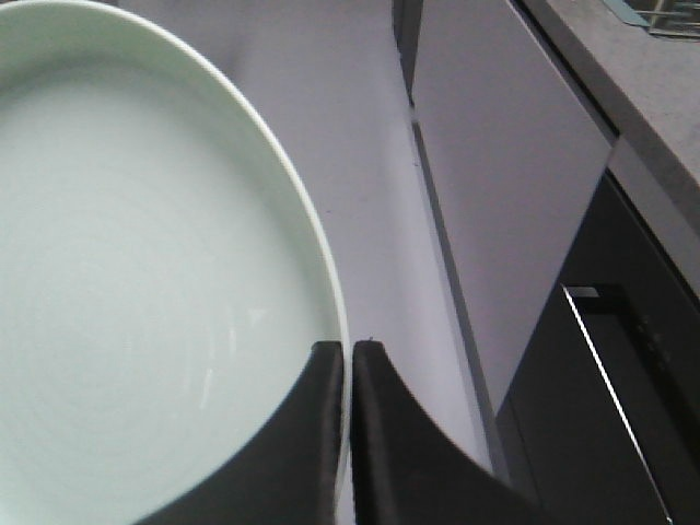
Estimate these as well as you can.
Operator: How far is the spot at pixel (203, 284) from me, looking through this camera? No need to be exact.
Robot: 6 inches
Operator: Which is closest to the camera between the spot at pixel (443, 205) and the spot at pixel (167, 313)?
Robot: The spot at pixel (167, 313)
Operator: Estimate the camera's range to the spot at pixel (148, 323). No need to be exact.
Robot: 6 inches
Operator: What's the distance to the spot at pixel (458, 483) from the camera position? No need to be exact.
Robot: 3 inches
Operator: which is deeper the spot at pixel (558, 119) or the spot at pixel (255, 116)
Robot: The spot at pixel (558, 119)
